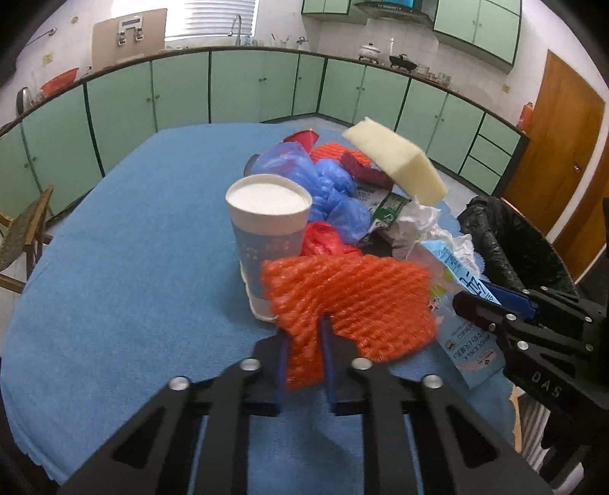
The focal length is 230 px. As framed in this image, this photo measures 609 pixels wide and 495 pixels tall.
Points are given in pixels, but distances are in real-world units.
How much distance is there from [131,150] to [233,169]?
54.97 inches

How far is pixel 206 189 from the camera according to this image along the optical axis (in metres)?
0.252

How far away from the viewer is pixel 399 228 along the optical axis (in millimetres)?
181

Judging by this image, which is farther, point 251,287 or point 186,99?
point 186,99

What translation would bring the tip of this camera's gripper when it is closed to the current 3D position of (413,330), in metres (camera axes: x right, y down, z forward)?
(0.070, 0.011, 0.004)

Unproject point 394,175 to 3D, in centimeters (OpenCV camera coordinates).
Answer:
(6.8, -6.3, 15.9)

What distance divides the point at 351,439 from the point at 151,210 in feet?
0.922

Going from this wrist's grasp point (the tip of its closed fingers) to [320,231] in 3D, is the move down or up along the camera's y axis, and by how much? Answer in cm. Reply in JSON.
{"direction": "up", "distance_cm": 5.4}

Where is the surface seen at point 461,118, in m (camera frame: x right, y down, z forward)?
(1.314, -1.181, 1.355)

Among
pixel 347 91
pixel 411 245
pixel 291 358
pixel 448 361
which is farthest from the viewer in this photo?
pixel 347 91

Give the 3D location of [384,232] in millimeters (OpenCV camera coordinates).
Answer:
(69, -23, 194)

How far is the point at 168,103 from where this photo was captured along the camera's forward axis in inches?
41.83

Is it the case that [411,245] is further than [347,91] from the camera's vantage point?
No

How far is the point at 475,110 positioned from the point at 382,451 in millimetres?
2211

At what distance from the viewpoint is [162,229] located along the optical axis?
20.2 cm

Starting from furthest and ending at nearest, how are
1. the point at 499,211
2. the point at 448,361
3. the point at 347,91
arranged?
the point at 347,91 → the point at 499,211 → the point at 448,361

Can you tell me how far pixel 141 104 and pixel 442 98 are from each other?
7.345 ft

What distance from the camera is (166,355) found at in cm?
12.7

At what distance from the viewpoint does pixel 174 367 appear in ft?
0.403

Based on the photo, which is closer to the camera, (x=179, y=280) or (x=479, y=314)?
(x=479, y=314)

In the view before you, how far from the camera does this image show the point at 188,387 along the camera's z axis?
0.061m

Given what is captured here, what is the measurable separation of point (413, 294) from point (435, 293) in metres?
0.027

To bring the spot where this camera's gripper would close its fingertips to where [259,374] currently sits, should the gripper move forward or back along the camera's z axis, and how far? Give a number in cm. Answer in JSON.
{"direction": "back", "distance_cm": 5.9}

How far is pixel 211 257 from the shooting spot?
7.38 inches

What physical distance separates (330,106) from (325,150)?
7.802 feet

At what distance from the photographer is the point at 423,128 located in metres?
1.651

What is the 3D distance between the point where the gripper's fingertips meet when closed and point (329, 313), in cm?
2.2
